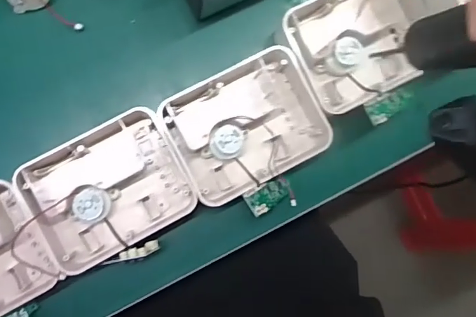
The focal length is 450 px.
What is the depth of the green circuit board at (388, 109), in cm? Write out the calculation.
Endpoints: (367, 116), (412, 92)
Actual size: about 4.5 cm
Size in the image = sqrt((412 - 367)^2 + (116 - 92)^2) = 51 px
Distance from the camera = focal length * actual size / size in the image = 450 * 4.5 / 51 = 39.7 cm
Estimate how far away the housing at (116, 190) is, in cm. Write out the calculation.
Endpoints: (30, 223), (173, 150)
Actual size: about 13.8 cm
Size in the image = sqrt((173 - 30)^2 + (223 - 150)^2) = 161 px
Distance from the camera = focal length * actual size / size in the image = 450 * 13.8 / 161 = 38.6 cm
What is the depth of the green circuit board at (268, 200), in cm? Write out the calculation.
Endpoints: (247, 205), (288, 183)
Actual size: about 4.0 cm
Size in the image = sqrt((288 - 247)^2 + (205 - 183)^2) = 47 px
Distance from the camera = focal length * actual size / size in the image = 450 * 4.0 / 47 = 38.3 cm
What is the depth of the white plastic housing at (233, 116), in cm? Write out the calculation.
Endpoints: (179, 160), (313, 92)
Actual size: about 13.2 cm
Size in the image = sqrt((313 - 179)^2 + (160 - 92)^2) = 150 px
Distance from the camera = focal length * actual size / size in the image = 450 * 13.2 / 150 = 39.6 cm
